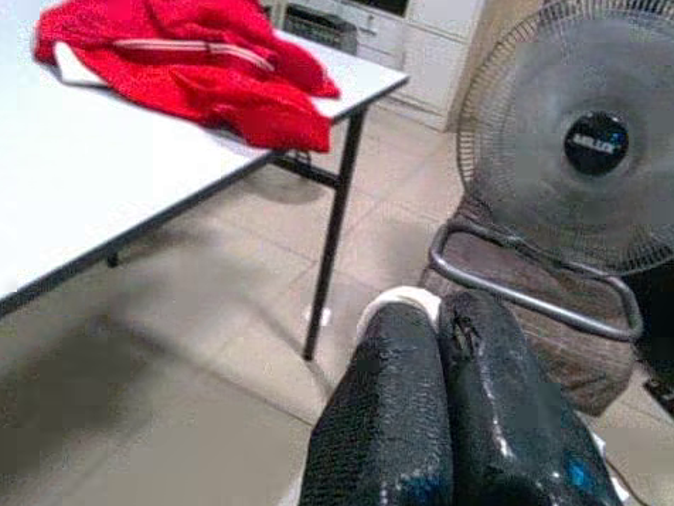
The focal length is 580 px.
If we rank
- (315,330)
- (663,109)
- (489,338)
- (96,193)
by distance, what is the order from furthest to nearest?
1. (315,330)
2. (663,109)
3. (96,193)
4. (489,338)

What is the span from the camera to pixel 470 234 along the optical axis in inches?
49.10

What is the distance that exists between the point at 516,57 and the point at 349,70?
29.2cm

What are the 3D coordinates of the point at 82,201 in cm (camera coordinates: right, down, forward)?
(-21.9, -4.4, 51.6)

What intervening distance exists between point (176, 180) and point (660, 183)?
773mm

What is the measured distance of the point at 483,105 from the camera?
101.1 cm

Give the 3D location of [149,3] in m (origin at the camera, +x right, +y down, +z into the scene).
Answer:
(-0.259, -0.346, 0.826)

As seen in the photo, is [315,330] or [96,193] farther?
[315,330]

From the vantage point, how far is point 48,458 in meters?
1.086

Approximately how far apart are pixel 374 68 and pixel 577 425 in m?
1.077

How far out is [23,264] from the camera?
434 millimetres

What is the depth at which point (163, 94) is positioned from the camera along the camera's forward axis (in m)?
0.724

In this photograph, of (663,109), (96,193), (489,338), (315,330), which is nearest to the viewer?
(489,338)

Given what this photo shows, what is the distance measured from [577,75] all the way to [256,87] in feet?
1.796

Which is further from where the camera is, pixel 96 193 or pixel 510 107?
pixel 510 107

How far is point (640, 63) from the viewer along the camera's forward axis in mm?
885

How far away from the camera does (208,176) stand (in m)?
0.602

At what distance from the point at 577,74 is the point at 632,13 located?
4.72 inches

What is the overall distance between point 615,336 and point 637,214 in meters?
0.235

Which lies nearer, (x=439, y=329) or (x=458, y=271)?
(x=439, y=329)

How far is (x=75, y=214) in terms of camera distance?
0.497 m

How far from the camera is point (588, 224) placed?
3.261 feet

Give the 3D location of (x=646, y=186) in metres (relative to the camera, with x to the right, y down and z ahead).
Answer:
(0.520, -0.112, 0.922)
